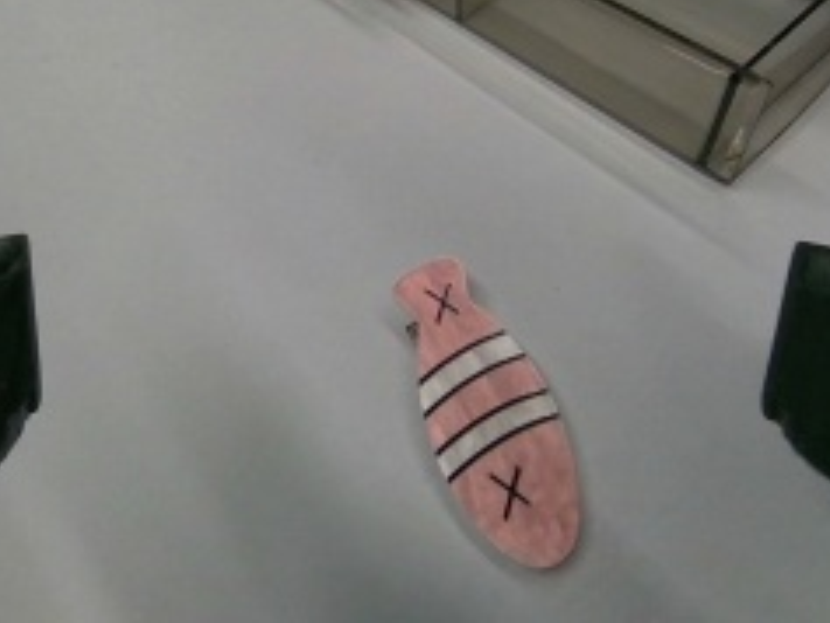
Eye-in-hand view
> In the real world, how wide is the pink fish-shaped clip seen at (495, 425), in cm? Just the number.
2.3
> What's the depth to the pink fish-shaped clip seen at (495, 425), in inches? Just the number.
5.4
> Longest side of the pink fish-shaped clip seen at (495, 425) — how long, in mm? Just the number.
57
